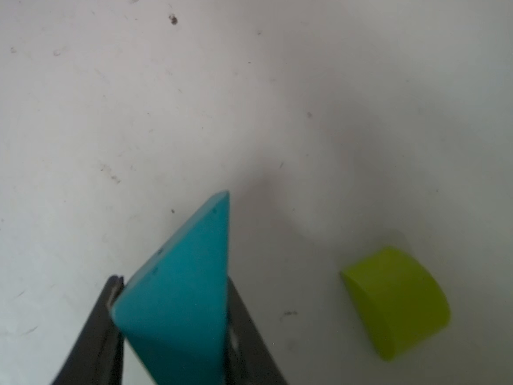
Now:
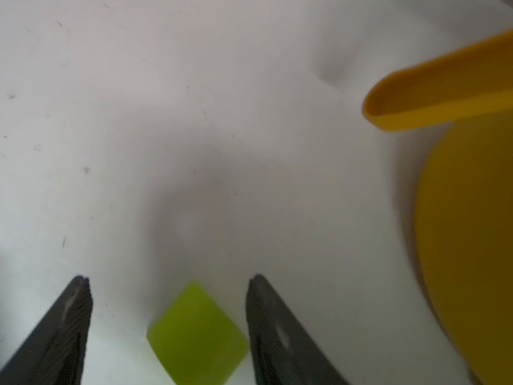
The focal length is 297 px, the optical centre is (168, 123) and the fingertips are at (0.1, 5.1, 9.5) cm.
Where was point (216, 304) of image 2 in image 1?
[424, 269]
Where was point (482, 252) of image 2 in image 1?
out of view
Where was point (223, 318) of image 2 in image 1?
[432, 283]
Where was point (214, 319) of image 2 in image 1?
[422, 283]
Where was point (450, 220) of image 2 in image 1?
out of view
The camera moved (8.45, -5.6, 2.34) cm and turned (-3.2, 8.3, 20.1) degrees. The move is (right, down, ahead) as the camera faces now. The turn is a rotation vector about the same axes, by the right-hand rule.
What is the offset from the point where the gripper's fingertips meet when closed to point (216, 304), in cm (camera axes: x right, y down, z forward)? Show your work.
Same point in image 1: (424, 269)
Lens distortion: small
Corrected for the turn = (424, 269) rotated by (3.2, -8.3, -20.1) degrees = (380, 158)
Parallax in x = 380 - 216 = 164 px
Pixels from centre = 380 - 168 = 212 px
Depth = (focal length * move right - pixels from centre * move ahead) / parallax = (297 * 8.45 - 212 * 2.34) / 164 = (2509.65 - 496.08) / 164 = 2013.57 / 164 = 12.3 cm
Right of the camera ≈ 2.0 cm
Down from the camera ≈ 7.0 cm
Offset = (right, down, depth) - fingertips = (2.0, 7.0, 12.3) - (0.1, 5.1, 9.5) = (1.9, 1.9, 2.8) cm
Between the fingers? no
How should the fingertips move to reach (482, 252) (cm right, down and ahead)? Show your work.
Same point in image 1: out of view, so can't triangulate
Estimated depth ≈ 11.8 cm
Right of the camera ≈ 12.6 cm
Down from the camera ≈ 4.8 cm
Offset = (right, down, depth) - fingertips = (12.6, 4.8, 11.8) - (0.1, 5.1, 9.5) = (12.5, -0.3, 2.3) cm
Between the fingers? no
